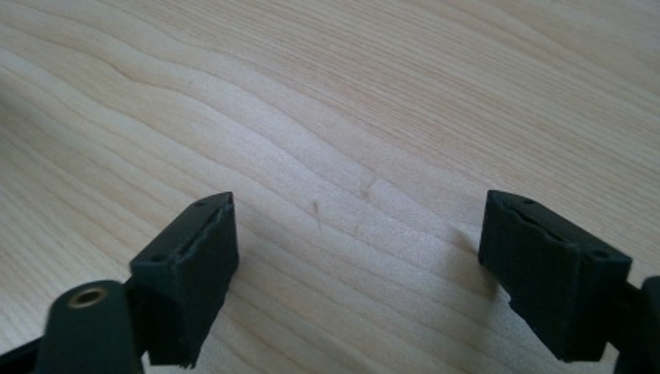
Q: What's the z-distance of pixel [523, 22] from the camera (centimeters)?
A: 15.6 cm
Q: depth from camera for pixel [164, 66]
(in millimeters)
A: 142 mm
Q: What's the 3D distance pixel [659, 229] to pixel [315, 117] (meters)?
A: 0.121 m
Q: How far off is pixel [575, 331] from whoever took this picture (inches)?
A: 2.5 in
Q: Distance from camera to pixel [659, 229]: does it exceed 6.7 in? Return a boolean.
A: false
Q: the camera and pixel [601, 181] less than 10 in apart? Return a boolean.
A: true
